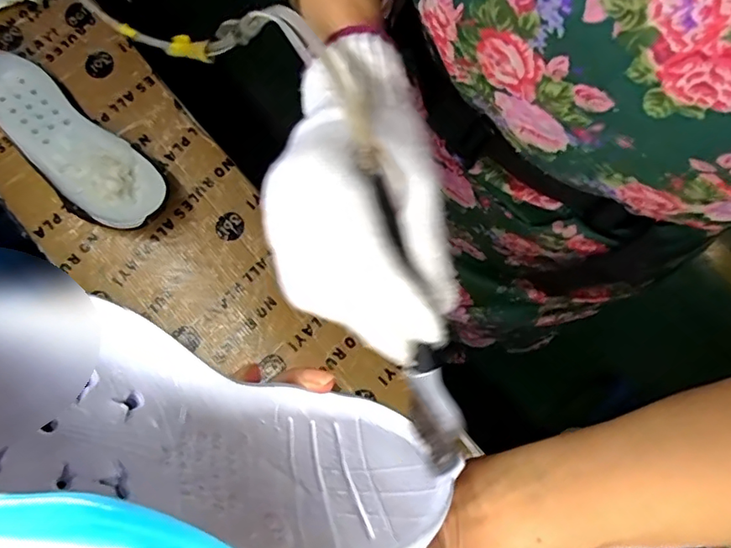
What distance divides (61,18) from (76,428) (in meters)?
0.617

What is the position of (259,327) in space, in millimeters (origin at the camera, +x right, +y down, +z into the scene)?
(-119, 60, 599)

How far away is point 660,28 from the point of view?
189 millimetres

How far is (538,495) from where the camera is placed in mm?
274

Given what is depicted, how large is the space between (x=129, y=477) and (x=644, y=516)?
237 millimetres

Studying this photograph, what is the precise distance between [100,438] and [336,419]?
0.126 m

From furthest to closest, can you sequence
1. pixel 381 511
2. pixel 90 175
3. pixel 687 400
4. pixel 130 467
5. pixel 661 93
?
pixel 90 175 → pixel 687 400 → pixel 381 511 → pixel 661 93 → pixel 130 467

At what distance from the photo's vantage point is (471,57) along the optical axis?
0.273m

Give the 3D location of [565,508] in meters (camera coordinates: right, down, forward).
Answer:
(0.096, 0.114, 0.271)

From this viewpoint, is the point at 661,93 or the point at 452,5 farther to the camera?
the point at 452,5

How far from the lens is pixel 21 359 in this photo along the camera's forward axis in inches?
6.45

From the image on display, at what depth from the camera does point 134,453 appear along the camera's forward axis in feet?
0.583

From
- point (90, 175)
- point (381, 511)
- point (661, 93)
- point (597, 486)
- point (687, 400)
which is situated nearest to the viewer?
point (661, 93)

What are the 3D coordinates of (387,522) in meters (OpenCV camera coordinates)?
(0.009, 0.111, 0.243)

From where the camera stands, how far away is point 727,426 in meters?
0.276

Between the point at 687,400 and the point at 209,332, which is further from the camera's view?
the point at 209,332

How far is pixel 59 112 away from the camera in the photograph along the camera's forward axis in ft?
1.918

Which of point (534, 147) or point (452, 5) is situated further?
point (534, 147)

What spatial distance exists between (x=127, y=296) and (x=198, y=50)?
0.287 meters

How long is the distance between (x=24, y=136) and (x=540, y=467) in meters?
0.603

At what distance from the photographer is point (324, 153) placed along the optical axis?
9.08 inches

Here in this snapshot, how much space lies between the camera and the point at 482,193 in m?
0.400

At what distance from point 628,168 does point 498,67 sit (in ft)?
0.252
